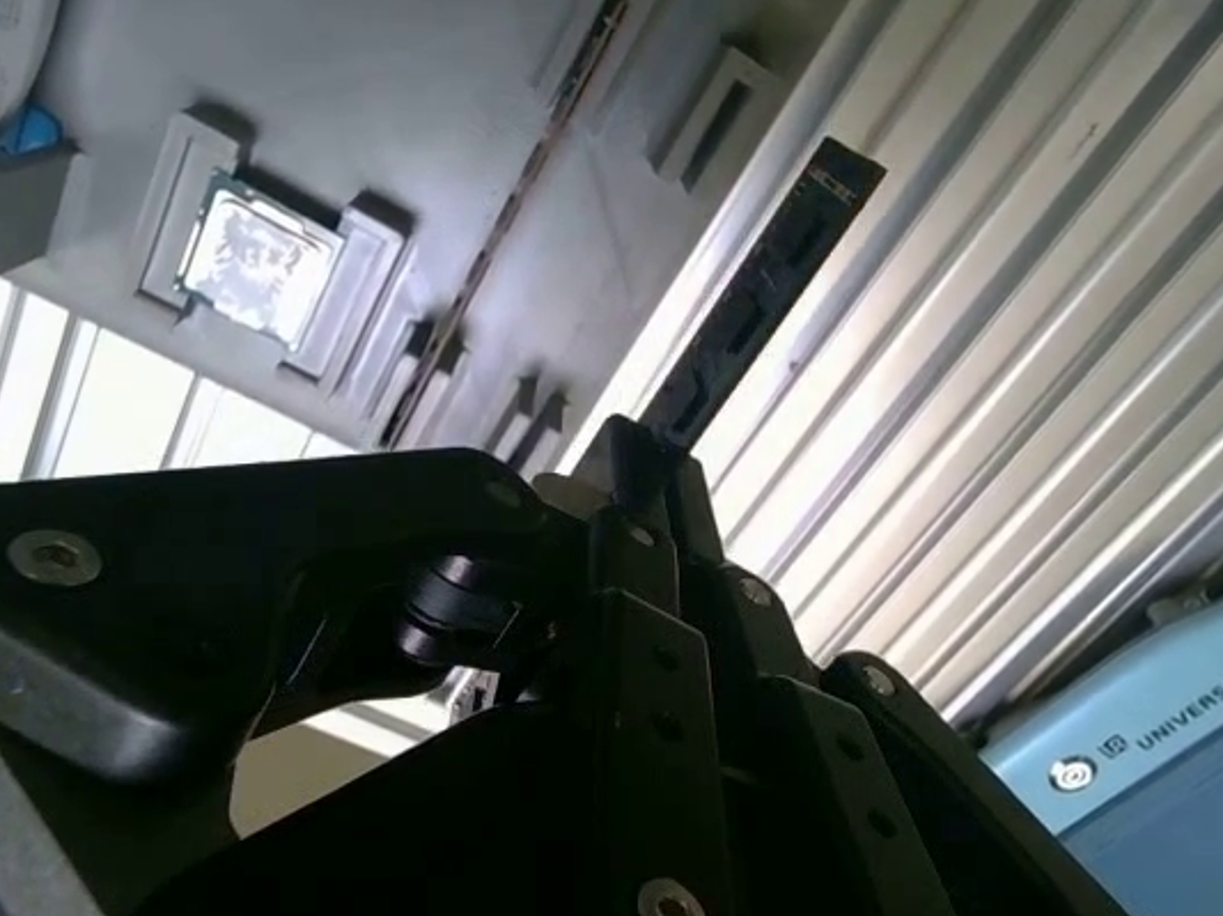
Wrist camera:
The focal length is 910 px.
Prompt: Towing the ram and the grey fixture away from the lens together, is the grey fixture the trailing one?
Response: no

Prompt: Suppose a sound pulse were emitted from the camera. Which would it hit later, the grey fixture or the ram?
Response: the grey fixture

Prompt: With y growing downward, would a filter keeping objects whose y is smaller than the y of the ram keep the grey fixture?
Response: yes

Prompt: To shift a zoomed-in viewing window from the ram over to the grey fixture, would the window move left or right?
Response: left

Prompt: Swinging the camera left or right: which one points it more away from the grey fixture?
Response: right

